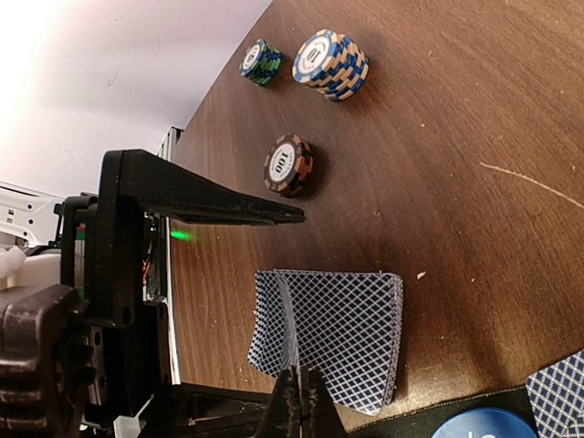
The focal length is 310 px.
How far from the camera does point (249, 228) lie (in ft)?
0.780

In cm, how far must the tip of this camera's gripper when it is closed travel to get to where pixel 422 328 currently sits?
5.8

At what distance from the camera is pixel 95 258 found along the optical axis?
9.6 cm

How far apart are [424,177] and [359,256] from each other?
0.167ft

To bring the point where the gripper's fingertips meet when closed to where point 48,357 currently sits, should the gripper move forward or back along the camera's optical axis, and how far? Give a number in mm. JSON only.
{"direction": "back", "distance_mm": 44}

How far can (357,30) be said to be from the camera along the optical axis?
190 mm

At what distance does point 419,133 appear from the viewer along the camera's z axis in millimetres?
140

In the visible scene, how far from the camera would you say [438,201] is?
0.126 meters

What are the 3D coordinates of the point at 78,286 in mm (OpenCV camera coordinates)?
(-86, 28, 100)

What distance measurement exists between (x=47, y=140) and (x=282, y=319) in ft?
1.959

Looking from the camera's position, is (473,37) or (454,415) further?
(473,37)

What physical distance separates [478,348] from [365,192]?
9.4 centimetres

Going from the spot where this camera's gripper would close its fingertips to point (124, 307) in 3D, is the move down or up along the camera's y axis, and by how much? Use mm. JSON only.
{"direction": "up", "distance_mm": 20}

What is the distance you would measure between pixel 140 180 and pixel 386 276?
111 millimetres

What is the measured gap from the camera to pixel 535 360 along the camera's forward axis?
0.259 feet

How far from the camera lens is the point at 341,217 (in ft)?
0.552

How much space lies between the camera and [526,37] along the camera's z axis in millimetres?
98

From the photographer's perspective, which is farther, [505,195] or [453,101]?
[453,101]

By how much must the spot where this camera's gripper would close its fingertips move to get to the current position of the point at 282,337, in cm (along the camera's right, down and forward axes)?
(-1.0, 1.3, 7.3)

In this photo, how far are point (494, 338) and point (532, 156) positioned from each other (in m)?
0.072

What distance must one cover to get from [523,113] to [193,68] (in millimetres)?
469

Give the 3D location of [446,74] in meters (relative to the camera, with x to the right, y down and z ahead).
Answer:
(0.075, -0.071, 0.132)

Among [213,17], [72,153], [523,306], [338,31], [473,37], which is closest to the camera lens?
[523,306]

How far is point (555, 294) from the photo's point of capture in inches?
3.14

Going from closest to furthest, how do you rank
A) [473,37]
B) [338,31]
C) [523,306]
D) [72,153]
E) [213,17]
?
[523,306]
[473,37]
[338,31]
[213,17]
[72,153]

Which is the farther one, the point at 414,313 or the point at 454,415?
the point at 414,313

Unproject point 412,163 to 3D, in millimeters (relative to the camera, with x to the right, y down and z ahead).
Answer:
(56, -25, 140)
